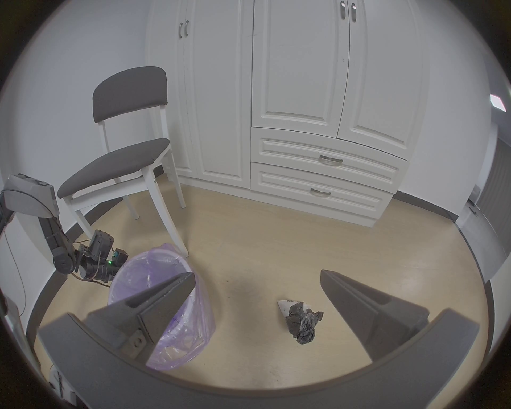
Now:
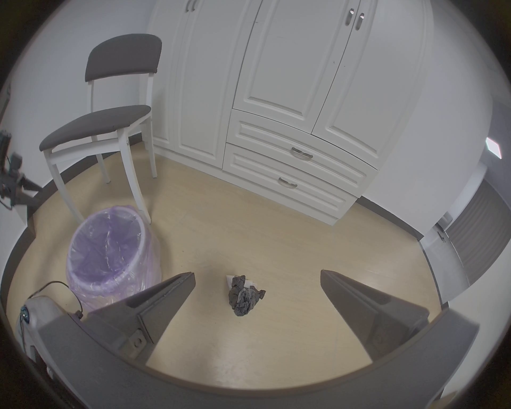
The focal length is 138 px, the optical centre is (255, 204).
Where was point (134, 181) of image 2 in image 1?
[168, 217]
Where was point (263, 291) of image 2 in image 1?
[321, 313]
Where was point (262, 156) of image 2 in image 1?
[290, 170]
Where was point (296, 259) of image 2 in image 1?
[344, 271]
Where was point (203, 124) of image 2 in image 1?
[224, 147]
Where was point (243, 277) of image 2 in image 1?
[301, 304]
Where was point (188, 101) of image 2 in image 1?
[204, 127]
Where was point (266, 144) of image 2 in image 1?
[292, 156]
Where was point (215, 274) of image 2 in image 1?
[266, 301]
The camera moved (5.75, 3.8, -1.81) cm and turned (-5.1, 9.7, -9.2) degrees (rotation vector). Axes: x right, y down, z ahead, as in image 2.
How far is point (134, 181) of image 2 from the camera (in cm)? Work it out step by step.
In image 1: (168, 217)
Lens distortion: too large to triangulate
Depth ≈ 37.5 cm
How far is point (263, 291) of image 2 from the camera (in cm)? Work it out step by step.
In image 1: (321, 313)
Lens distortion: too large to triangulate
Depth ≈ 38.1 cm
